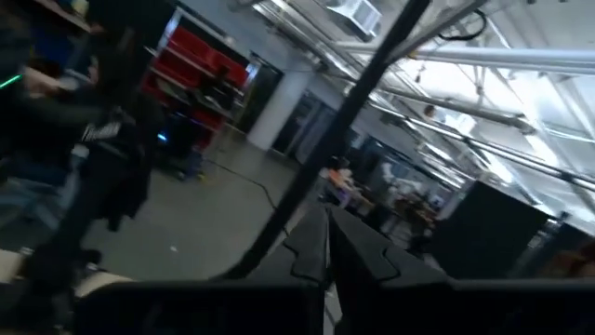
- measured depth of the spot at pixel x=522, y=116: 339.8 cm
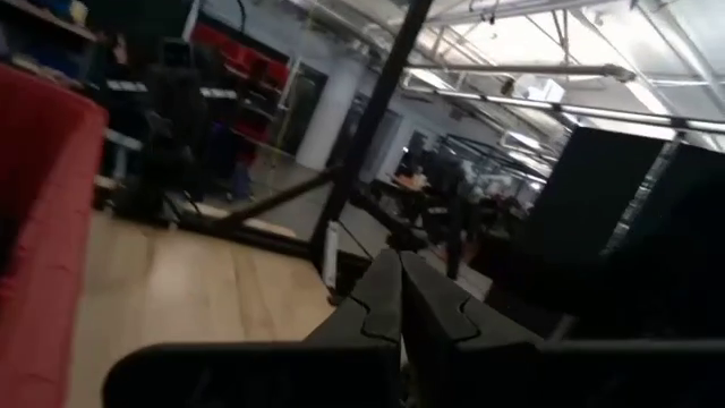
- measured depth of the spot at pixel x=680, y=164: 173.4 cm
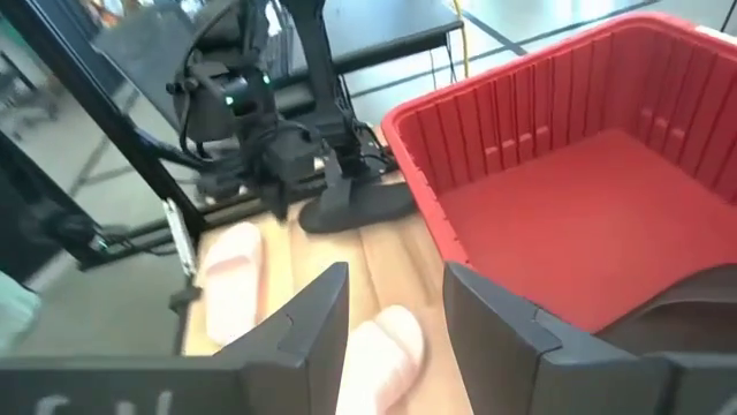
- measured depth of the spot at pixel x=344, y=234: 71.1 cm
